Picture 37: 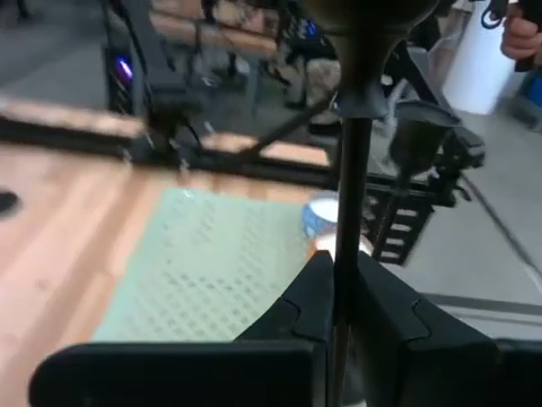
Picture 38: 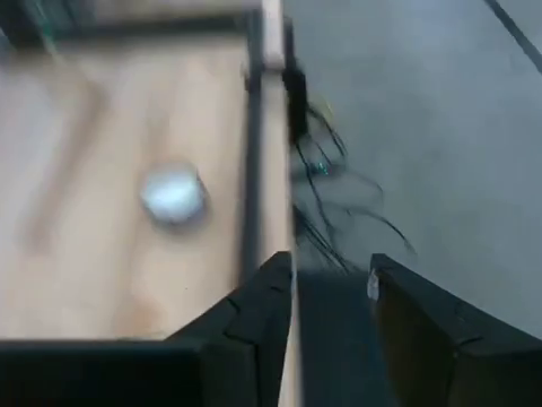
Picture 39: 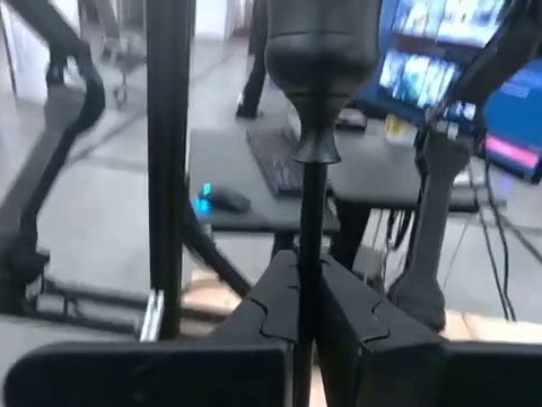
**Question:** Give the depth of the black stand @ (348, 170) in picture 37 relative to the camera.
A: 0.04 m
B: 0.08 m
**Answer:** B

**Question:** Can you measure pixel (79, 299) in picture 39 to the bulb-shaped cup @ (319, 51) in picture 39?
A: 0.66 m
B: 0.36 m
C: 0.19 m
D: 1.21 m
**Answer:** A

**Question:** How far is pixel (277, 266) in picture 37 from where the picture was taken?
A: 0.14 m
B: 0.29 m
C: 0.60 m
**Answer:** C

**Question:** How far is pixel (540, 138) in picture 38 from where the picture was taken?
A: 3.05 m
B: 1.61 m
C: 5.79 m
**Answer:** B

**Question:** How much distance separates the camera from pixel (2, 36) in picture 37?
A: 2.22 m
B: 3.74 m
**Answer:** B

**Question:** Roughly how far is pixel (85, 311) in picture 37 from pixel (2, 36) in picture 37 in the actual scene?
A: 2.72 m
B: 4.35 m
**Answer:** B

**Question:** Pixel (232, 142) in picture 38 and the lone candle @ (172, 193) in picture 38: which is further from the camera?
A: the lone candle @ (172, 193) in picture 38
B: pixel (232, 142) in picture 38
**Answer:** B

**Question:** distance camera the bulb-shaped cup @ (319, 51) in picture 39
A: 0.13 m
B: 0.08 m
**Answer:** B

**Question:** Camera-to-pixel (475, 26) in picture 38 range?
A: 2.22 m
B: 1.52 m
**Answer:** A

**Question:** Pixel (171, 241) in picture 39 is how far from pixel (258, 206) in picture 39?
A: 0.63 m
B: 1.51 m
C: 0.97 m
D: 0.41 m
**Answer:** D

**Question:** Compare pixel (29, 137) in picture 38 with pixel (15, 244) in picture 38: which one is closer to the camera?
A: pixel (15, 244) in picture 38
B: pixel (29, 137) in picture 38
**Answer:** A

